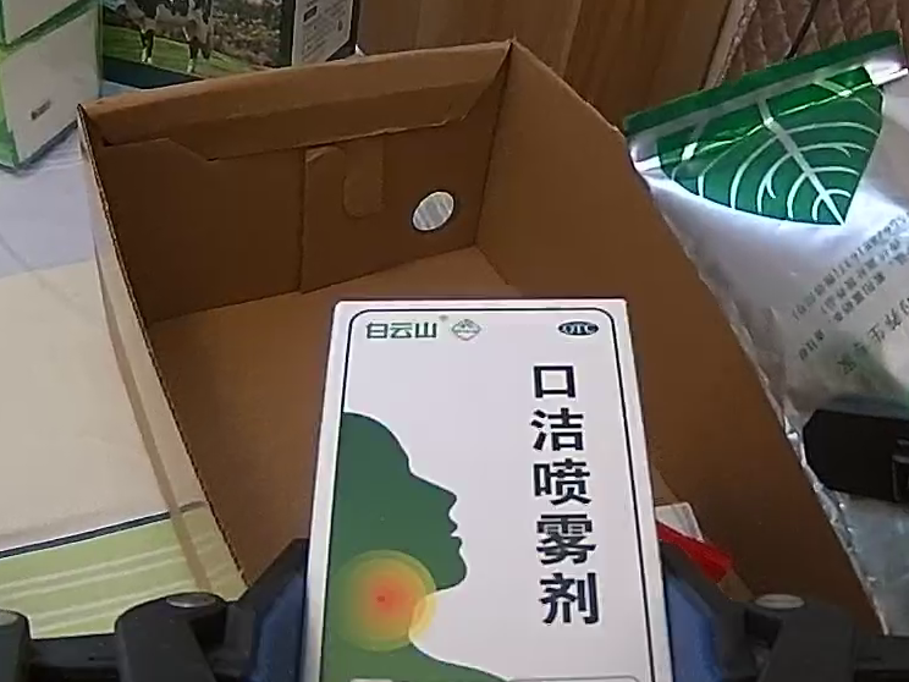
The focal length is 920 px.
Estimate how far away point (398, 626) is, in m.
0.126
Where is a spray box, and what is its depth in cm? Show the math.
Location: (483, 639)
Opposite edges: (309, 564), (660, 569)
Size in pixels = √((660 - 309)² + (569 - 564)²) = 351 px
Actual size ≈ 5.2 cm
Depth = focal length × actual size / size in pixels = 920 × 5.2 / 351 = 13.6 cm
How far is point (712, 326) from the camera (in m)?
0.356
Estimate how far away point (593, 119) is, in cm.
38.8
